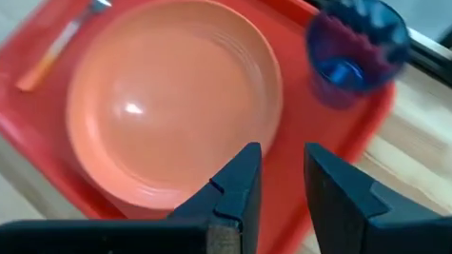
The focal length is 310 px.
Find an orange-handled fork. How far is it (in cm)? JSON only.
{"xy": [31, 78], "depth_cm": 41.3}
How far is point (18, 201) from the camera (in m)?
0.374
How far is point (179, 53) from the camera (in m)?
0.400
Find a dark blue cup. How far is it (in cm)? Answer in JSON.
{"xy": [357, 35], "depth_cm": 31.0}
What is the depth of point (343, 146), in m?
0.350
